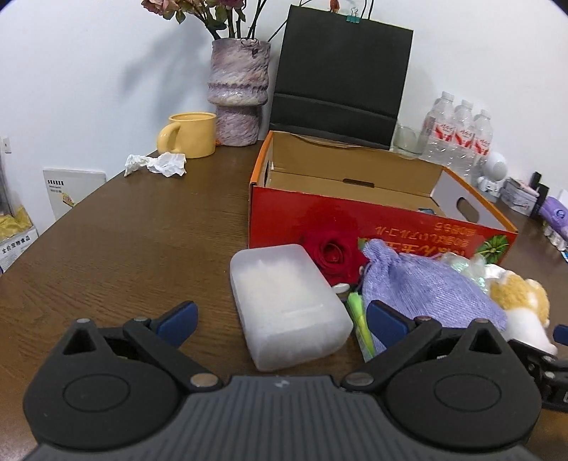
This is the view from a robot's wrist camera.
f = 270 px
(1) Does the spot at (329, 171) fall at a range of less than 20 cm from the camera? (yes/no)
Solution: No.
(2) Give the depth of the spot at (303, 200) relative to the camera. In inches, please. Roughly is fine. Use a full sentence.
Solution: From the lens, the spot at (303, 200) is about 9 in away.
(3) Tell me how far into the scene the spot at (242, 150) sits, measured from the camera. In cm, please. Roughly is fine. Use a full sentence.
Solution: Relative to the camera, the spot at (242, 150) sits at a depth of 54 cm.
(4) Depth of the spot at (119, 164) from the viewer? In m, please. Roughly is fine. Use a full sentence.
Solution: From the viewpoint of this photo, the spot at (119, 164) is 0.72 m away.
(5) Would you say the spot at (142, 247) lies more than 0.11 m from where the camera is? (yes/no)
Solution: Yes.
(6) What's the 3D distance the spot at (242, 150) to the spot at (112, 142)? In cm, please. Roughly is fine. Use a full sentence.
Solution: The distance of the spot at (242, 150) from the spot at (112, 142) is about 49 cm.
